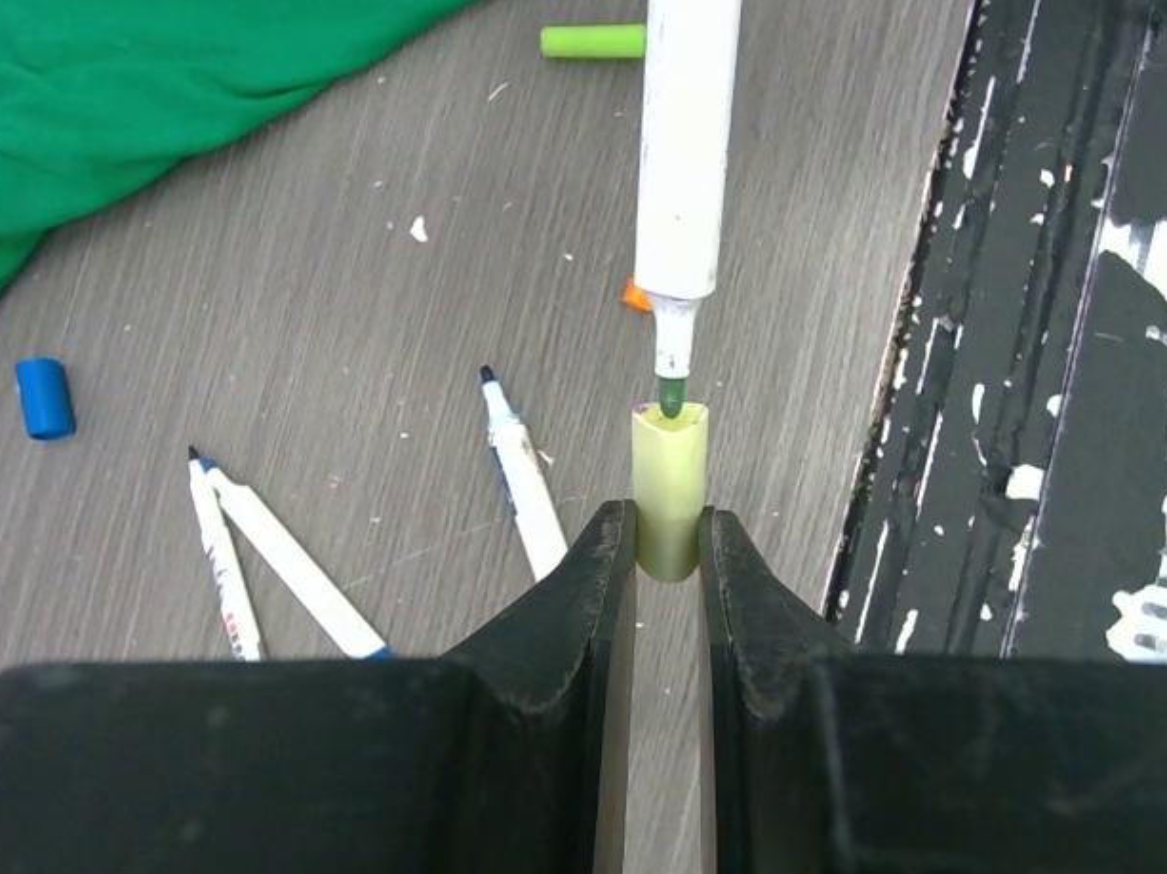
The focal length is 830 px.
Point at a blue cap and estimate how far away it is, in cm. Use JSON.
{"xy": [40, 376], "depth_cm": 32.8}
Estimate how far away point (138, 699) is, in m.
0.034
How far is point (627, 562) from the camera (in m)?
0.119
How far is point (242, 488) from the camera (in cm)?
32.2
